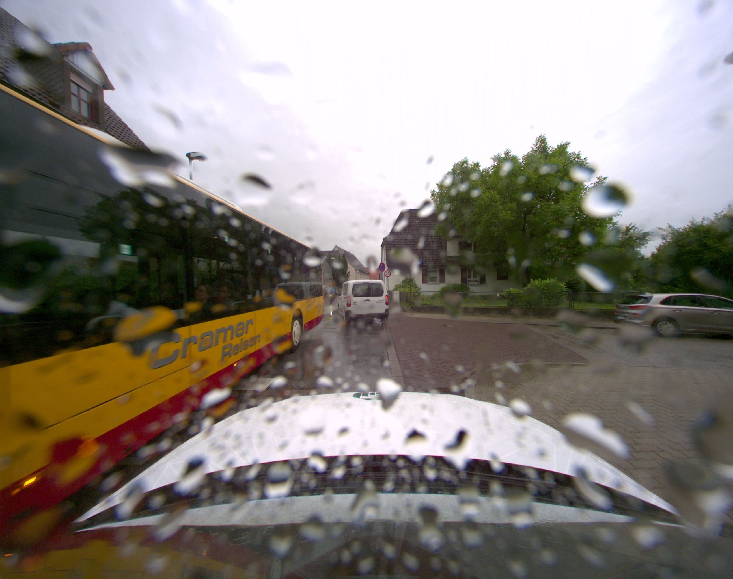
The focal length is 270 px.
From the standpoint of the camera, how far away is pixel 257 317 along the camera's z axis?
4.46 meters

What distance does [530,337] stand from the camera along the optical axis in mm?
8565

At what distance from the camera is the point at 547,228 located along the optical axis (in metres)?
17.9

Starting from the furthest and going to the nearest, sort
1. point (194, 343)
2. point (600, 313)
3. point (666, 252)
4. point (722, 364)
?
point (666, 252)
point (600, 313)
point (722, 364)
point (194, 343)

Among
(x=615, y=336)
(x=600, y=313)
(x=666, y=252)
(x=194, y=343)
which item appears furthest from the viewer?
(x=666, y=252)

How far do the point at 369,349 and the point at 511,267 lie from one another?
16339 millimetres

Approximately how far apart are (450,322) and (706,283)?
49.6 feet

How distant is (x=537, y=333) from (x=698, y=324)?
489 centimetres

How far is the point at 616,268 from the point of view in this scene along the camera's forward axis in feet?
65.4

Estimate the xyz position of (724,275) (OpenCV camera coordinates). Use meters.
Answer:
(17.82, -0.60, 13.83)

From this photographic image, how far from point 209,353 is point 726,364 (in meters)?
9.93

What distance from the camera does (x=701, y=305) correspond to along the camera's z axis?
8.91m

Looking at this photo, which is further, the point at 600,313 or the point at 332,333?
the point at 600,313

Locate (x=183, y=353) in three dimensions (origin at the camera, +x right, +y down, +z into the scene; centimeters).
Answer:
(-185, 64, 269)

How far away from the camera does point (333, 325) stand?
10.6 meters

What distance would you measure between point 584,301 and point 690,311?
525 inches

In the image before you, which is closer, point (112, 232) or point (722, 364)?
point (112, 232)

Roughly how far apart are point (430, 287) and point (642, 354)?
713 inches

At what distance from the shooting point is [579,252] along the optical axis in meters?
19.2

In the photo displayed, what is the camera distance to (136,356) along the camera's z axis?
7.32 ft

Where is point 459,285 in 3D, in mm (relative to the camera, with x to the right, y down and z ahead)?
(7031, -202, 21878)

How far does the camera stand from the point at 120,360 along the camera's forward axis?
210cm

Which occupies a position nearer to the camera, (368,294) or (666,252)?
(368,294)
